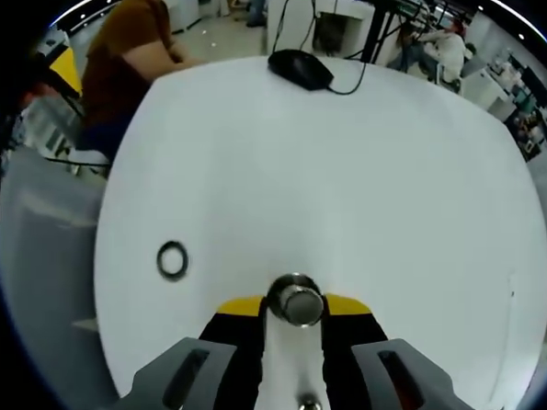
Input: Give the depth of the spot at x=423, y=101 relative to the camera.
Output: The spot at x=423, y=101 sits 24.3 cm from the camera.
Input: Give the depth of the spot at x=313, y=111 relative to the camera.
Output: The spot at x=313, y=111 sits 21.5 cm from the camera.
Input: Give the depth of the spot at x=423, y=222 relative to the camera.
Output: The spot at x=423, y=222 sits 15.8 cm from the camera.
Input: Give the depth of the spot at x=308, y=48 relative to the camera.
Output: The spot at x=308, y=48 sits 143.6 cm from the camera.
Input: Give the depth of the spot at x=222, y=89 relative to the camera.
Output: The spot at x=222, y=89 sits 24.0 cm from the camera.
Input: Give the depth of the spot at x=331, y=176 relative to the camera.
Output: The spot at x=331, y=176 sits 17.9 cm from the camera.
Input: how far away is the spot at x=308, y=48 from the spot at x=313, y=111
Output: Measured in 3D, the distance from the spot at x=313, y=111 to the spot at x=308, y=48 is 189.8 cm.
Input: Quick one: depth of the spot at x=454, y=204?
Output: The spot at x=454, y=204 appears at a camera distance of 16.4 cm.
